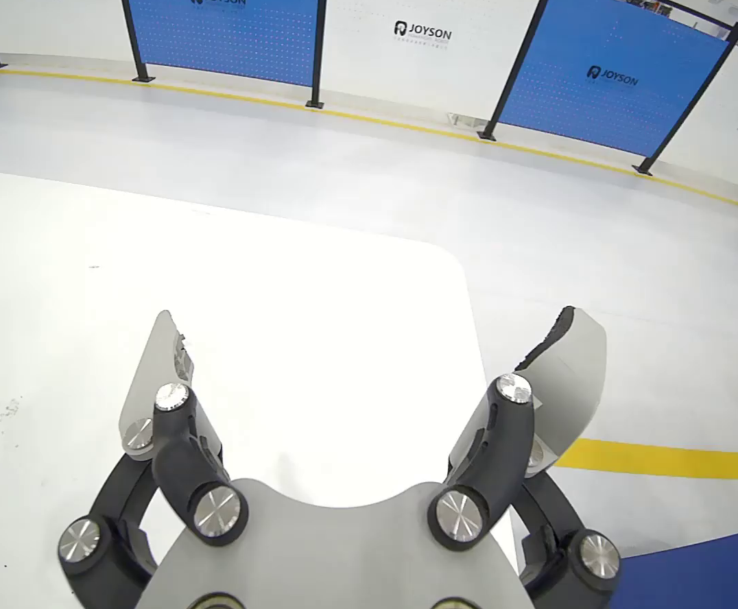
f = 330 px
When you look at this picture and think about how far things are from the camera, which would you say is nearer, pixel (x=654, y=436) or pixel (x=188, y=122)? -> Pixel (x=654, y=436).
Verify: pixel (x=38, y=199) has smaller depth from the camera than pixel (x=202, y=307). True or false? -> False.
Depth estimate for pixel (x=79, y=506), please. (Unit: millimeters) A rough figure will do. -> 211 mm.
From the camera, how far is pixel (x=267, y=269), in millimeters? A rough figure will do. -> 381 mm.
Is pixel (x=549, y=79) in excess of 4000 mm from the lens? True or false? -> False.
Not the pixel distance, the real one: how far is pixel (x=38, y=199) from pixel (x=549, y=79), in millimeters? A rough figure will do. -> 2882 mm.
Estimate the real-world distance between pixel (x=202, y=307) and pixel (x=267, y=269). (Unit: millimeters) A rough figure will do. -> 83 mm.
